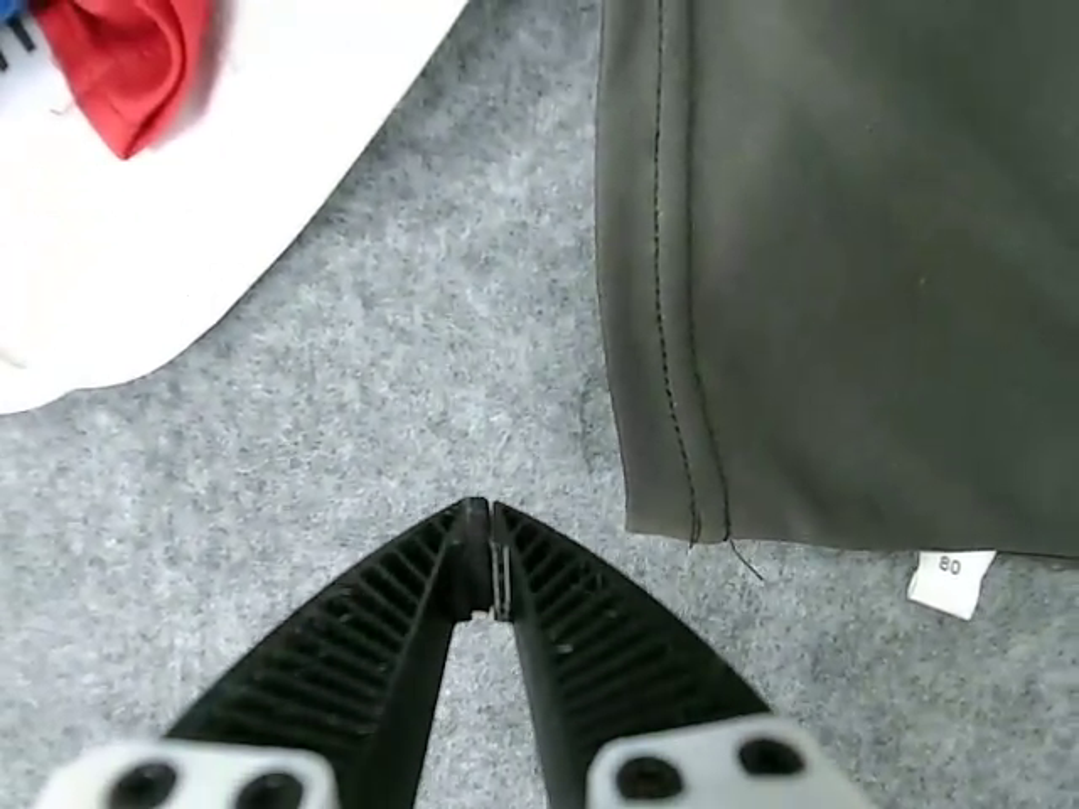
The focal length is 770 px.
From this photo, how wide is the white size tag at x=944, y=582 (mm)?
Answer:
roughly 14 mm
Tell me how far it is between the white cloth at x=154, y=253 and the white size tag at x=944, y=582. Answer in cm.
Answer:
roughly 18.0 cm
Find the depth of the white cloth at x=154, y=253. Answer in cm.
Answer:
roughly 15.3 cm
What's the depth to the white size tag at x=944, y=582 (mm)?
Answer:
roughly 169 mm
